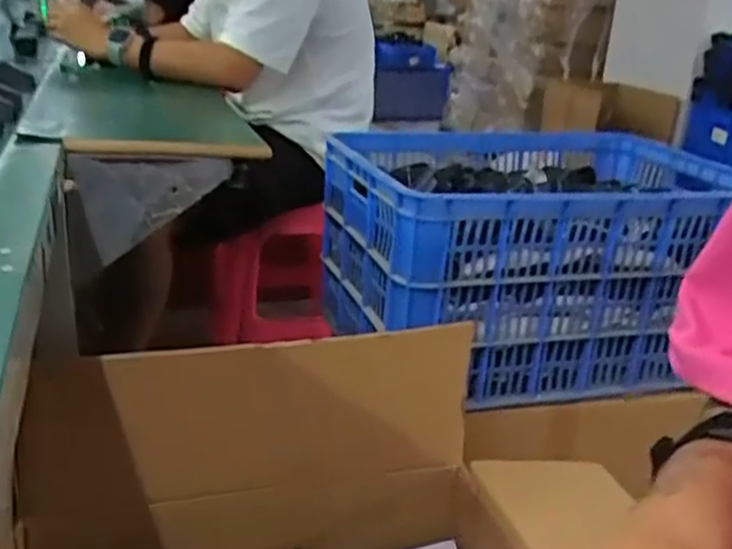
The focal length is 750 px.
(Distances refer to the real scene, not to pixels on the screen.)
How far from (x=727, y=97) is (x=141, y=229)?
2.35 metres

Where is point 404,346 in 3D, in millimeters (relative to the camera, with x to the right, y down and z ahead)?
(40, 75, 789)

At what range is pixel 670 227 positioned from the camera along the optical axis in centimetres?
98.4

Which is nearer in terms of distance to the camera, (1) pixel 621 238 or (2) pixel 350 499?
(2) pixel 350 499

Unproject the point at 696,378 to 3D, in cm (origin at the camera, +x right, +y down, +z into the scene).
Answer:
(15.8, 5.0, 36.2)

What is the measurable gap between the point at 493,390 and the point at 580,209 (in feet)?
0.85

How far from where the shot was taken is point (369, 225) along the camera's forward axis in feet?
3.34

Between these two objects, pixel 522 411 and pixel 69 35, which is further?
pixel 69 35

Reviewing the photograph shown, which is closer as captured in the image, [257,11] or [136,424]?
[136,424]

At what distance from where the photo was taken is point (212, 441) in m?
0.77

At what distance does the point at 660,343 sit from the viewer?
1048 millimetres

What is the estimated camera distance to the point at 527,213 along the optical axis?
2.973 feet

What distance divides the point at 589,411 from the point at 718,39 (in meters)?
2.08

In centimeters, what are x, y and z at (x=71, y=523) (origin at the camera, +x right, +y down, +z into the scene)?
(-30.2, 25.5, 76.3)

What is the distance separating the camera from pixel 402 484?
0.86 m

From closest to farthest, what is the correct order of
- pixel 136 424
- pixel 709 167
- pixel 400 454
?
pixel 136 424 → pixel 400 454 → pixel 709 167

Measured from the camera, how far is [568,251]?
3.136 ft

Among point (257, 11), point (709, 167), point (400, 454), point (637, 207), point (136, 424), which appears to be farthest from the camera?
point (257, 11)

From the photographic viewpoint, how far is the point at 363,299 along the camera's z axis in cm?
105.3

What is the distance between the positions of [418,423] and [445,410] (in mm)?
34

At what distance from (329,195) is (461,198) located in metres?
0.31

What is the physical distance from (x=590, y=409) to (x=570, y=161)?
17.33 inches

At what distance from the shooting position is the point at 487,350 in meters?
0.96
